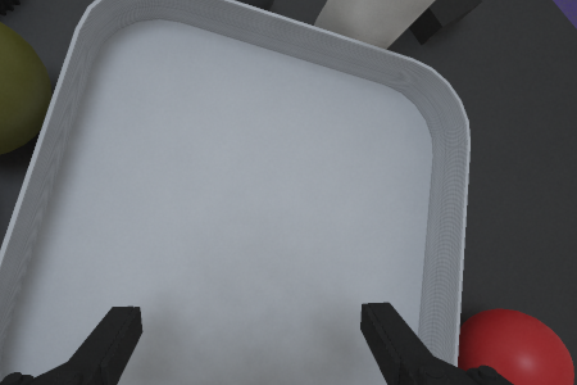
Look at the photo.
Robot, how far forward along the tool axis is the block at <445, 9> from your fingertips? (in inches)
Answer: Around 5.9 in forward.
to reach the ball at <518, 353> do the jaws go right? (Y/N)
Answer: Y
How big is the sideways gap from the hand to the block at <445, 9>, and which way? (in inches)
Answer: Roughly 5.4 in to the right for the block at <445, 9>.
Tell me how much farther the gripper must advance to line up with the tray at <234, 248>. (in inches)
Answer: The tray at <234, 248> is 2.9 in ahead.
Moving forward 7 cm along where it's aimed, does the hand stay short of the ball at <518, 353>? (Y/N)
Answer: N
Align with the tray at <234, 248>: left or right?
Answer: Looks like left.
